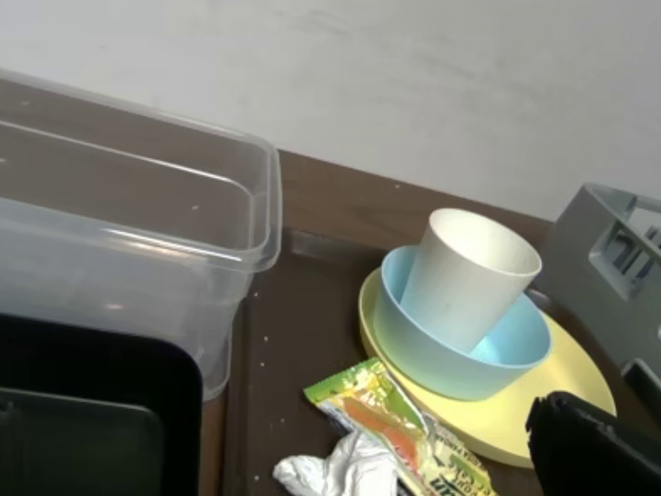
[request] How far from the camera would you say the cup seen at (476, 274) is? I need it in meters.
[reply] 0.334
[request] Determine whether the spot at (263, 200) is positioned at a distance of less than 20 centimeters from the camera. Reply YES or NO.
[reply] NO.
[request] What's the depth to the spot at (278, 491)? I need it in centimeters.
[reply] 26.6
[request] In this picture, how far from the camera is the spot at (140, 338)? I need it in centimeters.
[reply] 25.3
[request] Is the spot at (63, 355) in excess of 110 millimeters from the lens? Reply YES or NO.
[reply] YES.
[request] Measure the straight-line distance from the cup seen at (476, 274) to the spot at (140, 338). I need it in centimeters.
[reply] 19.6
